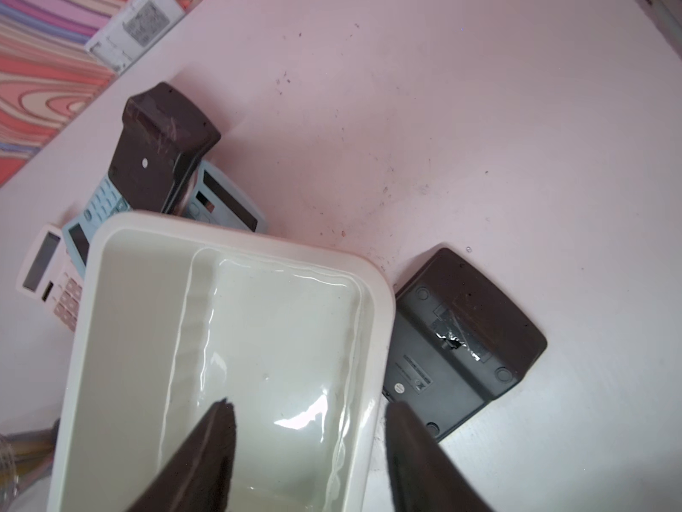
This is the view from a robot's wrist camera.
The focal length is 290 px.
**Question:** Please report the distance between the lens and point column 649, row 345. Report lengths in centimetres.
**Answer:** 26.3 cm.

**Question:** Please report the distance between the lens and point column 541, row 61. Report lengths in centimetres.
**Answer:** 29.3 cm.

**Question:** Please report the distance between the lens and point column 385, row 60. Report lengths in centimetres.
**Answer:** 32.8 cm.

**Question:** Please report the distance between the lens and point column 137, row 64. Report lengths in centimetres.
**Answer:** 42.3 cm.

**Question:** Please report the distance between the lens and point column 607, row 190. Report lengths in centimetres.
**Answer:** 27.5 cm.

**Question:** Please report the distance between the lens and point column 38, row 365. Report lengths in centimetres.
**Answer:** 43.9 cm.

